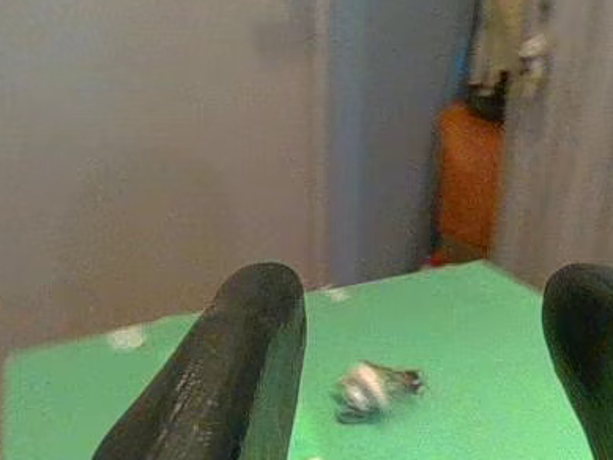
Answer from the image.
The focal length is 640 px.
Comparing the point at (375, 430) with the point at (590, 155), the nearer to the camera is the point at (375, 430).
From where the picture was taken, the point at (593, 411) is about 3.3 in away.
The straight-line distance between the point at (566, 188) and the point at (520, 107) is 6.7 in.
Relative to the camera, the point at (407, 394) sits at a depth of 23.6 in.
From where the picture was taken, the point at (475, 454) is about 20.6 in away.
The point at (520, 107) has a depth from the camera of 45.1 in.
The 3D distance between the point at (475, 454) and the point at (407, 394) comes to 3.7 in.
